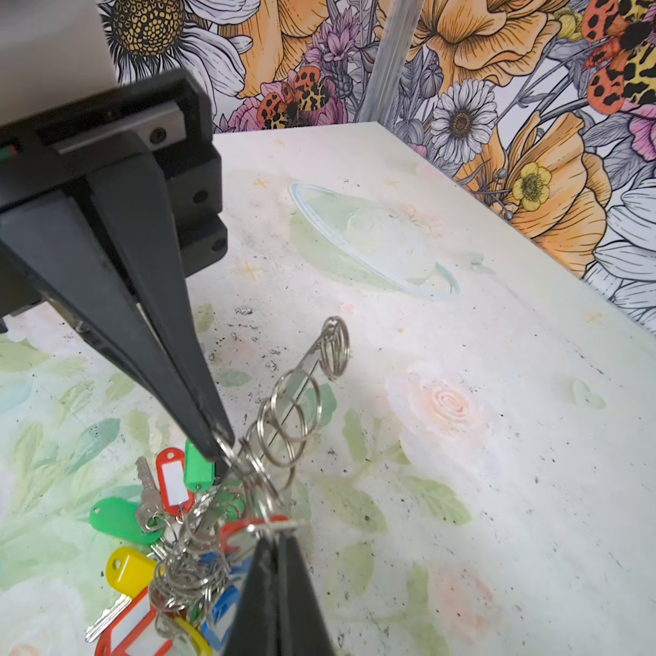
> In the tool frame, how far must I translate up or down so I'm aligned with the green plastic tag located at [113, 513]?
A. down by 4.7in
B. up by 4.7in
A.
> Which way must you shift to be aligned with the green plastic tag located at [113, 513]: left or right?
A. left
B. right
A.
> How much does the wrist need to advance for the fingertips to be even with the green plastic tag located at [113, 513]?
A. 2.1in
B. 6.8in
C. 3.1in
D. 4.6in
D.
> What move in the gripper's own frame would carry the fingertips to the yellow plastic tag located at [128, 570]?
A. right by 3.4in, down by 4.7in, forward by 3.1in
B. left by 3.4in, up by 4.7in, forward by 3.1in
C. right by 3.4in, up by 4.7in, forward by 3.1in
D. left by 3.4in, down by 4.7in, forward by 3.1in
D.
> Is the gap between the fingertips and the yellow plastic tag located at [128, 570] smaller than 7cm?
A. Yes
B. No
B.
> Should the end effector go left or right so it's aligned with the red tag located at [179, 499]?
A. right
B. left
B.
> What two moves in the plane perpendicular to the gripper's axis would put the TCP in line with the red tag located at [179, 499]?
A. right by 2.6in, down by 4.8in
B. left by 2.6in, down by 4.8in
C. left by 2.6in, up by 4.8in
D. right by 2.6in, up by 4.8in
B.
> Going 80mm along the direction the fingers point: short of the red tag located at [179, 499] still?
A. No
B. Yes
B.
